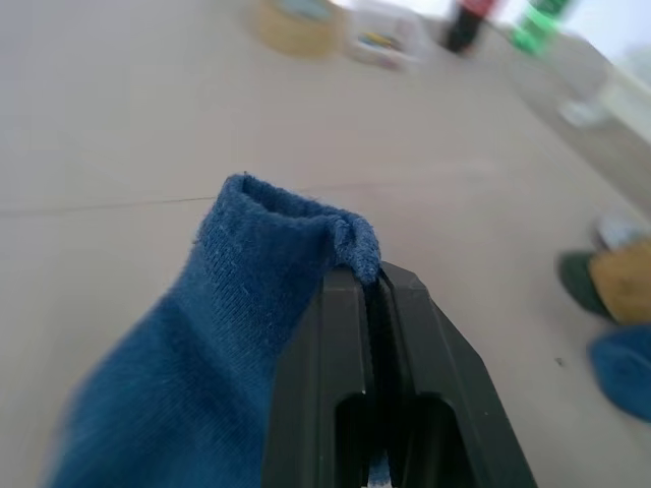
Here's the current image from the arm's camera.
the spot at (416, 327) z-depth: 6.7 centimetres
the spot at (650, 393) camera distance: 29.4 centimetres
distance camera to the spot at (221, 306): 10.8 centimetres
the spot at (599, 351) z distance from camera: 32.0 centimetres
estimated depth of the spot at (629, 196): 48.4 centimetres
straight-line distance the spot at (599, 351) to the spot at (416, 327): 33.4 centimetres
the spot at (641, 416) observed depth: 29.8 centimetres
